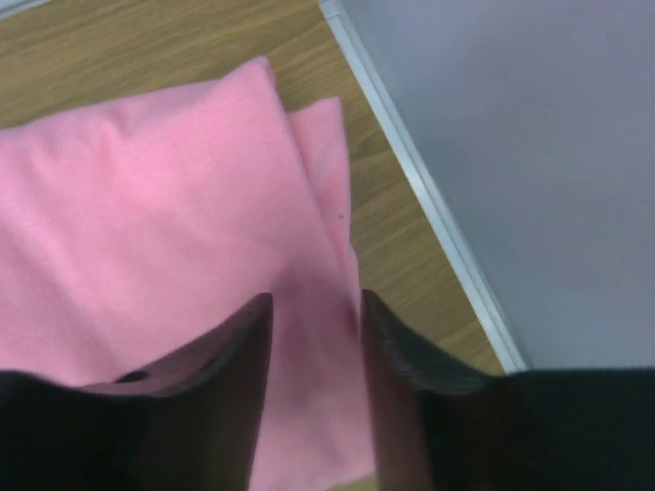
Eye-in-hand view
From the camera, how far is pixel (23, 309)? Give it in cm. 16.1 centimetres
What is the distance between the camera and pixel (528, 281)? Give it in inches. 8.6 inches
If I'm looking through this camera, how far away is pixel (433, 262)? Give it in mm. 218 millimetres
